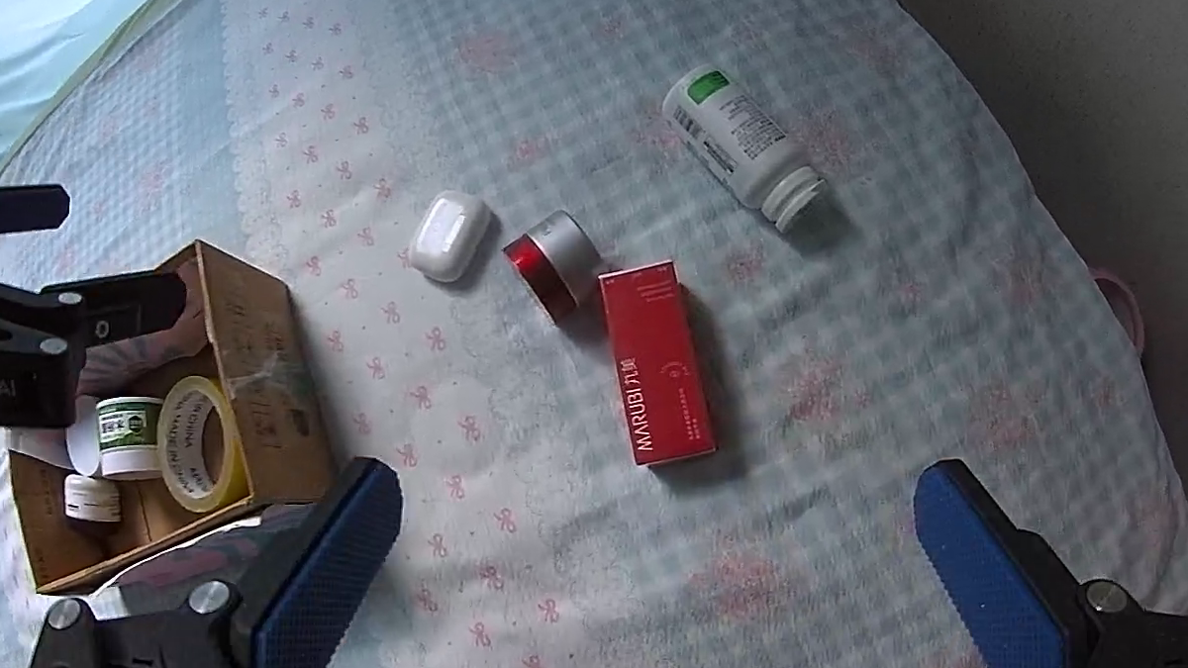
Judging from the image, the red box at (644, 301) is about 10.3 cm long.
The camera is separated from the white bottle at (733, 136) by 33.5 cm.
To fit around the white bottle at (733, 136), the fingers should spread 4.6 cm.
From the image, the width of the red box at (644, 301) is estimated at 4.2 cm.
